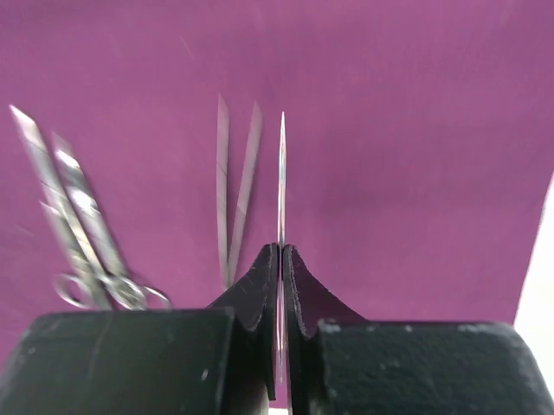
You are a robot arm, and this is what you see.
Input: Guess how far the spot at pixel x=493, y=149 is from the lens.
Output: That's 16.0 cm.
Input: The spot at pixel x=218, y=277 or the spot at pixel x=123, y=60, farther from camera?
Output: Farther: the spot at pixel x=218, y=277
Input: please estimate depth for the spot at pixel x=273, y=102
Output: Somewhere near 16.5 cm.
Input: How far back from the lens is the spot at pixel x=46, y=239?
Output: That's 22.8 cm.
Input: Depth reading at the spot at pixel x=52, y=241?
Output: Approximately 22.8 cm.
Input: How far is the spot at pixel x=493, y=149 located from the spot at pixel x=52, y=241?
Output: Just about 27.0 cm.
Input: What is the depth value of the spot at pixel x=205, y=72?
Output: Somewhere near 16.3 cm.
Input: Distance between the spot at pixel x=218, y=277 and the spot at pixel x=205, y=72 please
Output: Close to 12.5 cm.
